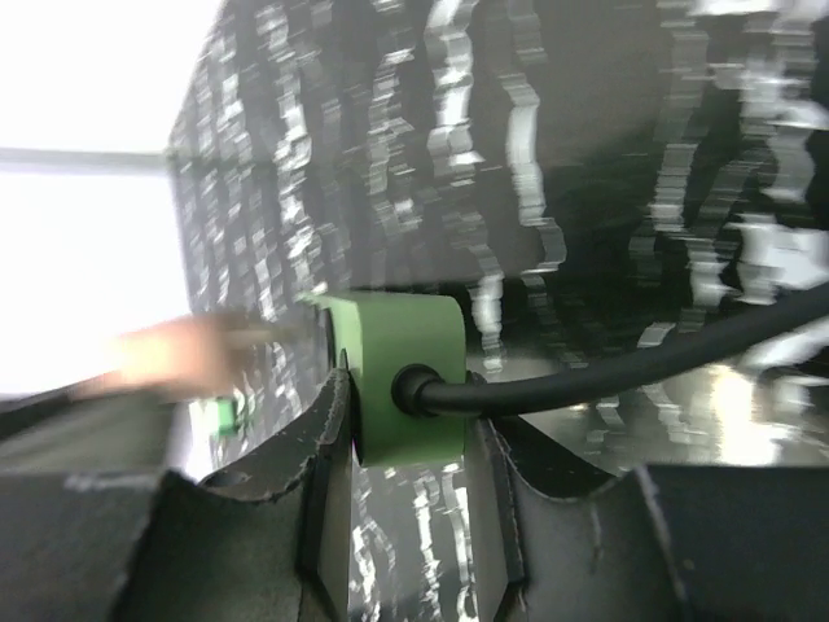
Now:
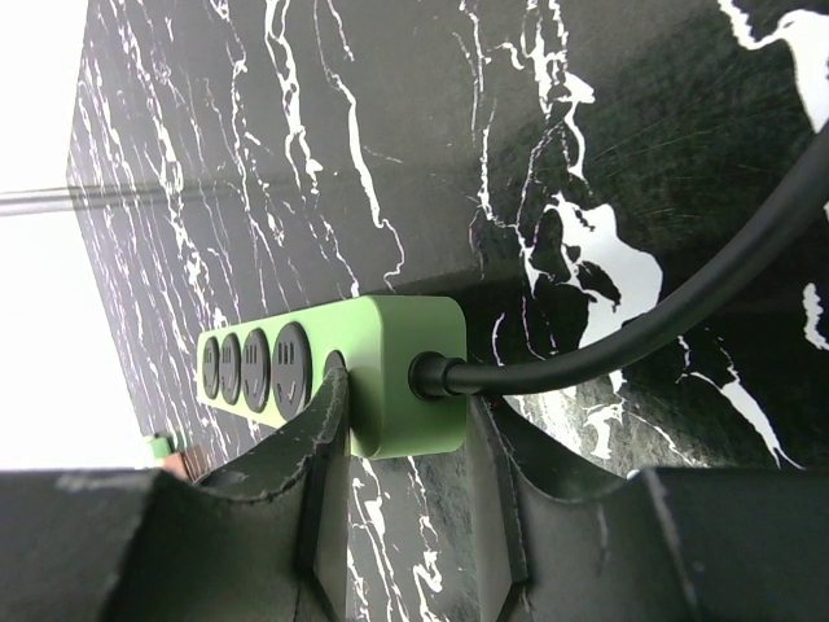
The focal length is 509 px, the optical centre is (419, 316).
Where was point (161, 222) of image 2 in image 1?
[272, 194]
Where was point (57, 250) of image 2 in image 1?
[147, 210]
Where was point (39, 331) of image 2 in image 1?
[121, 283]
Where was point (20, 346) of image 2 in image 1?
[102, 295]
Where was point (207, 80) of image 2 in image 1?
[363, 64]
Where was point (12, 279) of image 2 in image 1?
[104, 231]
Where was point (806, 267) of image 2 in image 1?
out of view
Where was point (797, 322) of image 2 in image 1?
out of view
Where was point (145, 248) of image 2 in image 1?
[248, 217]
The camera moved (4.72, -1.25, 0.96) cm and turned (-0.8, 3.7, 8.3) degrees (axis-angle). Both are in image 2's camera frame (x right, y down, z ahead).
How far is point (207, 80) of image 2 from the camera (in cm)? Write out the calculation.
In image 1: (363, 64)
Lens distortion: small
Corrected for the turn = (363, 64) rotated by (0.8, -3.7, -8.3) degrees = (292, 65)
Disparity in x = 292 - 207 = 85 px
Pixels from centre = 292 - 419 = -127 px
Depth = (focal length · move right - pixels from centre · move ahead) / disparity = (509 · 4.72 - (-127) · 0.96) / 85 = (2402.48 - (-121.92)) / 85 = 2524.4 / 85 = 29.7 cm
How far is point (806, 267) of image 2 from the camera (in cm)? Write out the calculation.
In image 1: out of view, so can't triangulate
Estimated depth ≈ 10.1 cm
